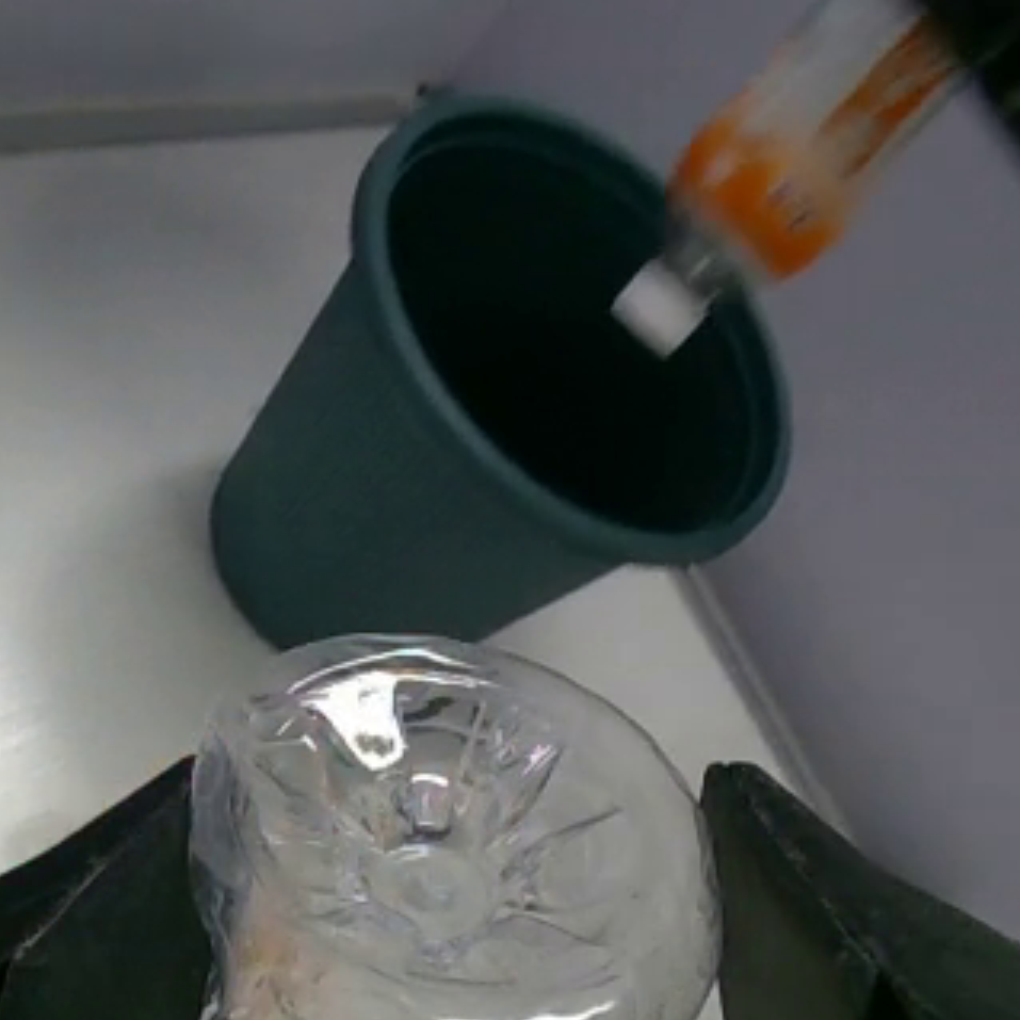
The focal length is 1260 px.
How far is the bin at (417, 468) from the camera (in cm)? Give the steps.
True span ≈ 20.9 cm
Opposite edges: (309, 330), (747, 533)
Apparent span = sqrt((747 - 309)^2 + (533 - 330)^2) = 483 px
Distance from the camera = focal length * true span / apparent span = 1260 * 20.9 / 483 = 54.5 cm
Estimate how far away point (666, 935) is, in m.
0.141
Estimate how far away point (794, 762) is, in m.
0.903
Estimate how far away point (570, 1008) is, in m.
0.134
